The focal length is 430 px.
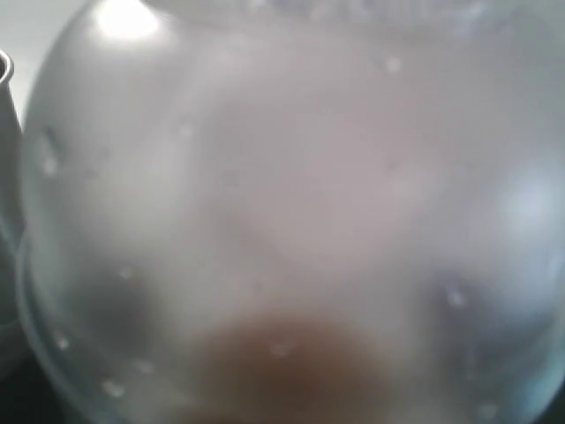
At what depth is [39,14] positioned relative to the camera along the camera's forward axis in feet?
1.90
